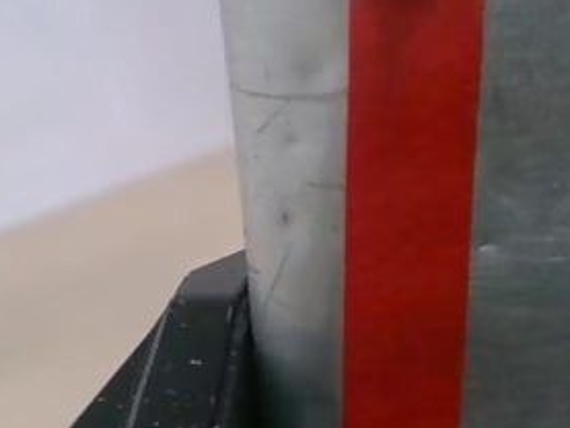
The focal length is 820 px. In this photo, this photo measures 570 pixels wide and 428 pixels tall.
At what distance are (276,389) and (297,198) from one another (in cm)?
1.8

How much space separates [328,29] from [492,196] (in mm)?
17

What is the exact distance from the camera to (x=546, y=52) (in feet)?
0.19

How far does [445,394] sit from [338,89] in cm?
2.5

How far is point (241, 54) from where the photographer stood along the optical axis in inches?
2.63

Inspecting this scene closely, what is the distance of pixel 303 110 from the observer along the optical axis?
62mm

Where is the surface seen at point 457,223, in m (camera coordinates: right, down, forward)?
(0.013, 0.001, 0.059)

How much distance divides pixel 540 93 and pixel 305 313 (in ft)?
0.08

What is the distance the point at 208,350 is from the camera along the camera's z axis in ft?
0.23

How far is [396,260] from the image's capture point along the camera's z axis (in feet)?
0.20

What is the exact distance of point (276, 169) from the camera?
0.07 meters

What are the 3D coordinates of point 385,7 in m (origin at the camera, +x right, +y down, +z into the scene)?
(0.007, -0.015, 0.058)

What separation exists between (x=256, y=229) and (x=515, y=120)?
2.4 cm

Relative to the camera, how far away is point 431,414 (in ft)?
0.21

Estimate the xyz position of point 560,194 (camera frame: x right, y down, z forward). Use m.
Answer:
(0.020, -0.001, 0.059)

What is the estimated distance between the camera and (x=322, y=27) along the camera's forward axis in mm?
60

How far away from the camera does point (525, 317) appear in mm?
61
